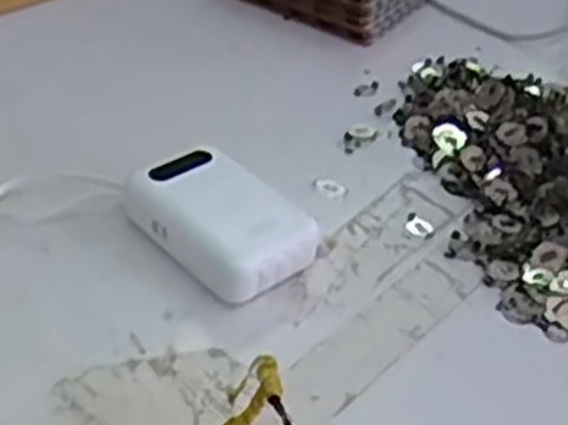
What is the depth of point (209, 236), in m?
0.505
